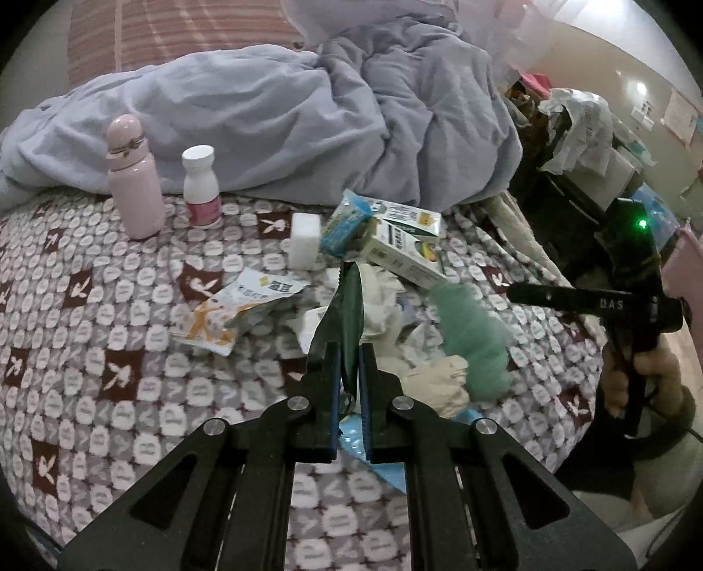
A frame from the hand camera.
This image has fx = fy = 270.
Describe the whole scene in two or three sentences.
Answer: A black two-jawed gripper reaches over a bed with a brown, grey and white patterned cover, holding something dark and thin. A pile of crumpled wrappers, cloth-like items and small boxes lies in front of it, with a pink flask and a white bottle further back near a bunched-up grey-lavender blanket. On the right, a hand holds another black device with a green light, and a cluttered area is visible behind it.
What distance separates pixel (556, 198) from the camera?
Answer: 1084 mm
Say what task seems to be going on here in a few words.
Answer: Picking up clutter from a bed
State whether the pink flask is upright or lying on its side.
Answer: Upright
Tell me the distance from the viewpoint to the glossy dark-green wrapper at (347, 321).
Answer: 127 mm
